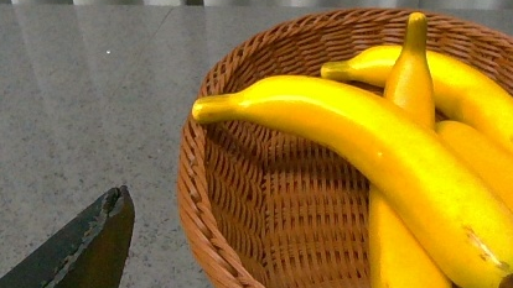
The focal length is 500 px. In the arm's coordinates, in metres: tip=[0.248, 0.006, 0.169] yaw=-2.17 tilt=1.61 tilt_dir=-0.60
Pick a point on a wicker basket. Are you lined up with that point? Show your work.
Wicker basket: at (271, 204)
Spot straight below the gripper: below the picture
Gap right in the picture ≈ -0.016 m
Gap up in the picture ≈ 0.160 m
Picture right, in the arm's axes = (cos(yaw), sin(yaw)) = (cos(-2.17), sin(-2.17)) = (-0.564, -0.826)
Picture up, in the arm's axes = (-sin(yaw), cos(yaw)) = (0.826, -0.564)
Move = gap right * picture right + gap up * picture up = -0.016 * (-0.564, -0.826) + 0.160 * (0.826, -0.564) = (0.141, -0.077) m
New position = tip + move = (0.248, 0.006) + (0.141, -0.077) = (0.389, -0.071) m
Length of the move = sqrt(0.141^2 + (-0.077)^2) = 0.161 m
Lined up (within 0.02 m)? 0.161 >= 0.02, so no
